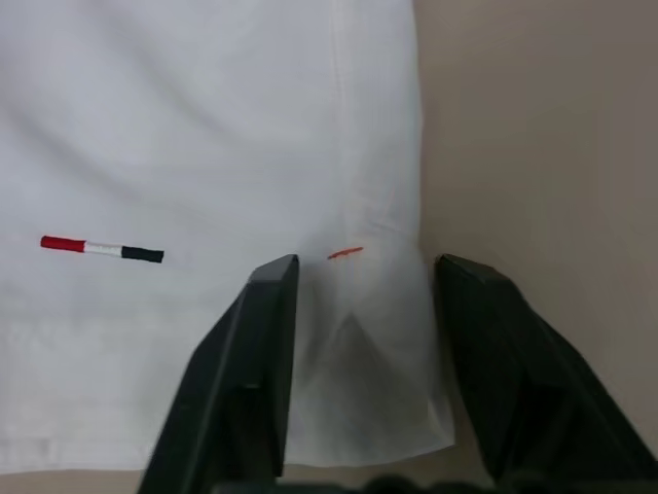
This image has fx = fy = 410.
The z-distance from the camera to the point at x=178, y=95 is 11.2 centimetres.
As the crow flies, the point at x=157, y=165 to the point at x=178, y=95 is 2.0 centimetres.
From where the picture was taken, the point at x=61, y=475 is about 10.7 centimetres away.
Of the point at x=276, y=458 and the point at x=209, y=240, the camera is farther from the point at x=209, y=240.
